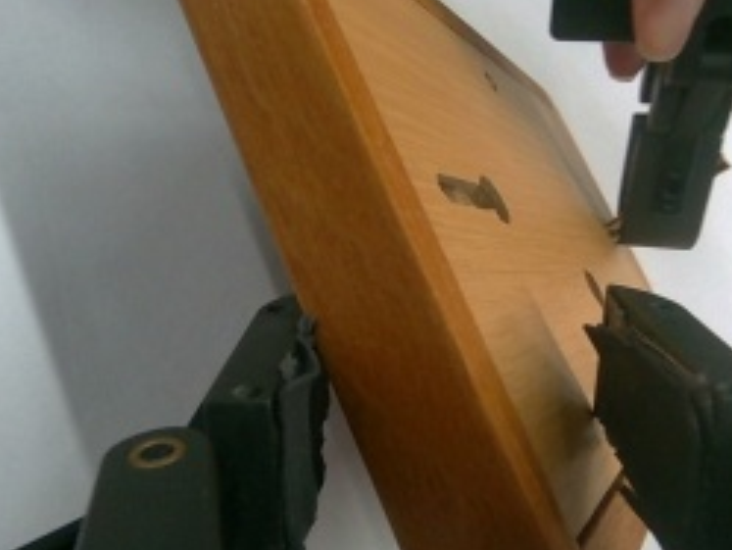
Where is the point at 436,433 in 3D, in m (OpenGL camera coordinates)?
(0.009, -0.020, -0.078)

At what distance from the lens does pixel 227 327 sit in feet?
0.49

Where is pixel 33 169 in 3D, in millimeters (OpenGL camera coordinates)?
(-69, 22, -140)

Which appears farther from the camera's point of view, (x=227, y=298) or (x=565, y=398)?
(x=227, y=298)

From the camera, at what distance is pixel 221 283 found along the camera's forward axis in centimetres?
15.2

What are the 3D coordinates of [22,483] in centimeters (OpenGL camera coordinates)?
(-5.9, -3.6, -11.3)

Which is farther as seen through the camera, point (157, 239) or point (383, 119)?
point (157, 239)

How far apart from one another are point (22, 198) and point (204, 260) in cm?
3.8

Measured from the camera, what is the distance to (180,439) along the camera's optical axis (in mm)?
70

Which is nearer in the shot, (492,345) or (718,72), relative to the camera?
(492,345)

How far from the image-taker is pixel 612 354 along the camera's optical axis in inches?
3.56

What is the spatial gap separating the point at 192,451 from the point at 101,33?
13.2 centimetres

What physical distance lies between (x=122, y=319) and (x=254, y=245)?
3.9 cm

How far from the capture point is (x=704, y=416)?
0.07m

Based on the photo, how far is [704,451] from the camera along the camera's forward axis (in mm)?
68

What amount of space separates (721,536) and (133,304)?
0.380ft

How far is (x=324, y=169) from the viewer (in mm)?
85

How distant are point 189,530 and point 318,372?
0.03 meters

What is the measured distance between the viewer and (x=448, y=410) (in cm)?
7.7

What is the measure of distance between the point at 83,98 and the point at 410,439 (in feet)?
0.39

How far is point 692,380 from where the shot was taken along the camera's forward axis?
7.1 centimetres

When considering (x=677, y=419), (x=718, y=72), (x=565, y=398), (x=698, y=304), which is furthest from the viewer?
(x=698, y=304)

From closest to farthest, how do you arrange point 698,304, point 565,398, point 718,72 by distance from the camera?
point 565,398
point 718,72
point 698,304
